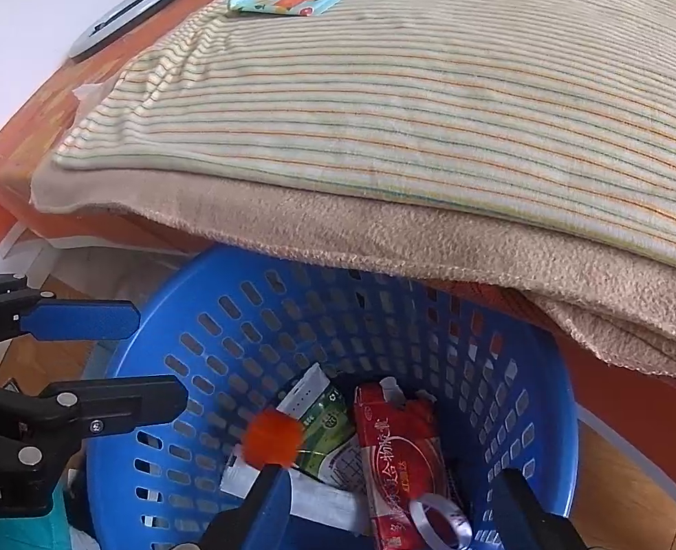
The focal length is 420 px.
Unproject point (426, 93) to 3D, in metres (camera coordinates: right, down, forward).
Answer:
(0.039, -0.090, 0.190)

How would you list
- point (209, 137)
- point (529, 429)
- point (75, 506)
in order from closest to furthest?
point (529, 429)
point (209, 137)
point (75, 506)

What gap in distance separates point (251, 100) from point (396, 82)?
3.20 inches

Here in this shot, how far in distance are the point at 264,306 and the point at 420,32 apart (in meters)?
0.207

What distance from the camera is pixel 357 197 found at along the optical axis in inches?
6.47

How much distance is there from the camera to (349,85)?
20.8cm

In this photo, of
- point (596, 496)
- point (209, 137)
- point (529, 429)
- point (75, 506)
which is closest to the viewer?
point (529, 429)

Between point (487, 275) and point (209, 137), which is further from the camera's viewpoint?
point (209, 137)

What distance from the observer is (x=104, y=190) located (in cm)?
22.8

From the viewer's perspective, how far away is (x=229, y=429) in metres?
0.317

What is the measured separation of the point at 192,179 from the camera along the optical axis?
0.199 meters

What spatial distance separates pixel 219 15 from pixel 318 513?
0.469 metres

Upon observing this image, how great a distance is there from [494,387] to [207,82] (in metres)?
0.275

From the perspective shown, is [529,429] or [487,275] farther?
[529,429]

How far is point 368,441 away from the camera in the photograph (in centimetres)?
33.4

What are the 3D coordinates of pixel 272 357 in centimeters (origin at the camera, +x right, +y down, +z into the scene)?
(-5.3, 6.4, 33.1)

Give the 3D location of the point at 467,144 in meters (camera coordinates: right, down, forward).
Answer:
(0.051, -0.055, 0.162)

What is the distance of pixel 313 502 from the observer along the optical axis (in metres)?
0.313

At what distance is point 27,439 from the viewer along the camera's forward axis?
86 millimetres

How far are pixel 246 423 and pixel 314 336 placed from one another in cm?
9.5

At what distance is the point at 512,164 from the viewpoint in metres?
0.150

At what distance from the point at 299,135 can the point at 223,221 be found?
0.053m

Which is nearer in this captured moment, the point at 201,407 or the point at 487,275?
the point at 487,275
